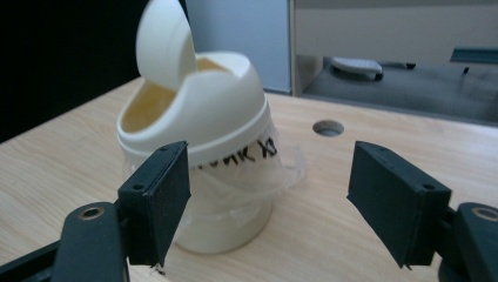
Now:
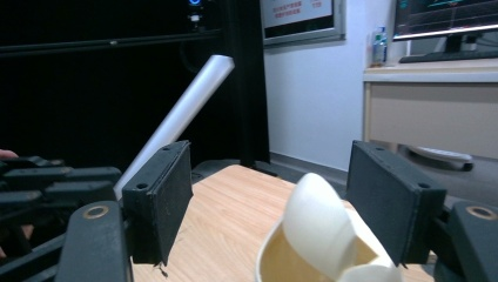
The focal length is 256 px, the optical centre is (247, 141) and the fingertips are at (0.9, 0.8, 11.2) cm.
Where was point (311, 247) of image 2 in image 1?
[153, 59]
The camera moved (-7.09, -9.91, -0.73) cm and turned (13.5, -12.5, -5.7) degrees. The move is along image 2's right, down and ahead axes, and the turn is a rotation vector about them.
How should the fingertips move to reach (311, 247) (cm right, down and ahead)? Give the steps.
Same point in image 1: (153, 59)
Lens distortion: small
Without the rotation = (153, 59) rotated by (-13.5, 12.5, 5.7) degrees = (220, 119)
Shift in y = 119 − 247 = -128 px
Pixels from centre = 119 − 141 = -22 px
Depth = (focal length × move down − pixels from centre × move ahead) ÷ shift = (256 × (-9.91) − (-22) × (-0.73)) ÷ (-128) = (-2536.96 − 16.06) ÷ (-128) = -2553.02 ÷ (-128) = 19.9 cm
Right of the camera = (x − centre x) × depth ÷ focal length = (311 − 247) × 19.9 ÷ 256 = 5.0 cm
Down from the camera = (y − centre y) × depth ÷ focal length = (247 − 141) × 19.9 ÷ 256 = 8.2 cm
From the fingertips = (right, down, depth) − fingertips = (5.0, 8.2, 19.9) − (0.9, 0.8, 11.2) = (4.1, 7.4, 8.7) cm
Is that point where the fingertips would close? no
